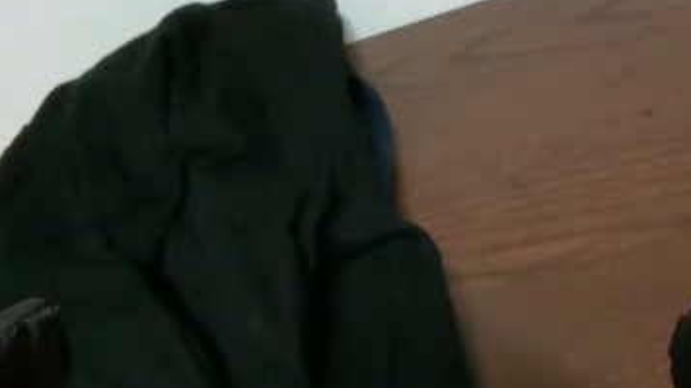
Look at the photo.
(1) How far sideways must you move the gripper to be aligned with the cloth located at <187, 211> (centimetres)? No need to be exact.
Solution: left: 10
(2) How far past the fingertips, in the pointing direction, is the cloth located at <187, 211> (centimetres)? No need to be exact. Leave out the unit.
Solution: 22
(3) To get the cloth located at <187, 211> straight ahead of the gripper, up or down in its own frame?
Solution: down
